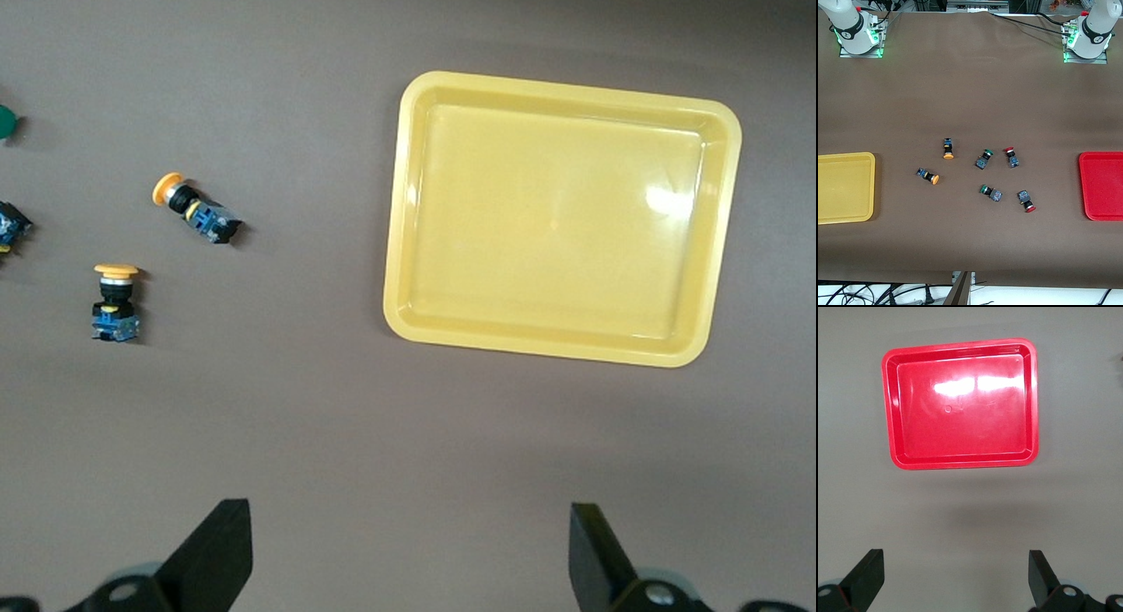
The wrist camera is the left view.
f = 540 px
TCP lateral offset to the yellow tray at (560, 215): 5 inches to the right
Up/down (gripper camera) from the tool axis to the yellow tray at (560, 215): Up
